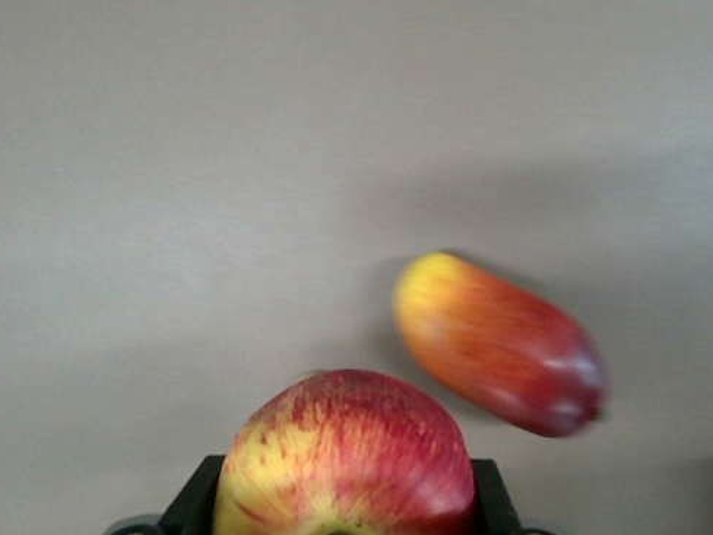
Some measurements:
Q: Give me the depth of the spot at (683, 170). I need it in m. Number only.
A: 0.305
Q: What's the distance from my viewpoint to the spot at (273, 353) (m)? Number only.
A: 0.326
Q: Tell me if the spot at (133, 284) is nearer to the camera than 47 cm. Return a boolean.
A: true
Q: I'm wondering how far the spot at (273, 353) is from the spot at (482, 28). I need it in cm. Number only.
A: 21.3
